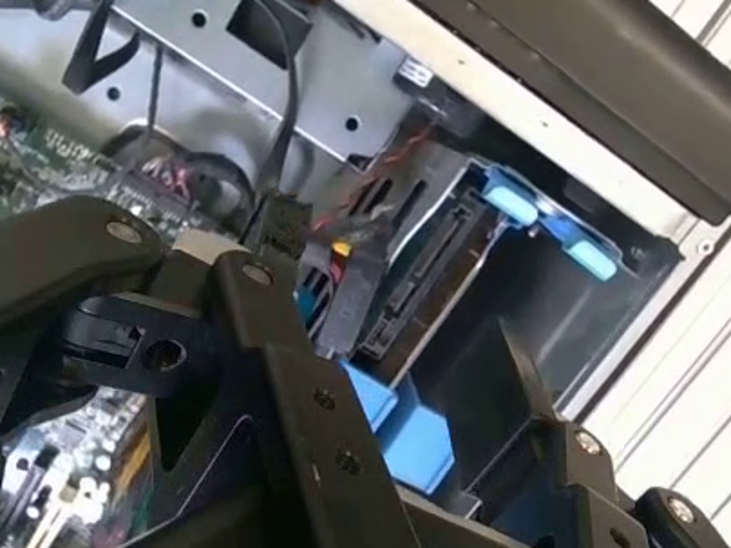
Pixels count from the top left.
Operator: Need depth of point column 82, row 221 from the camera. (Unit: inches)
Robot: 4.0
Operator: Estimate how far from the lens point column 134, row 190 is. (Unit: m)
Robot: 0.327
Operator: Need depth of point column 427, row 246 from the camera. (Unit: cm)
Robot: 21.9
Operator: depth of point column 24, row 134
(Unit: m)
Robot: 0.320
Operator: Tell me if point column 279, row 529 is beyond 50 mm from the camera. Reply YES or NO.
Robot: YES
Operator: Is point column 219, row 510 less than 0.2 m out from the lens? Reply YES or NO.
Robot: YES
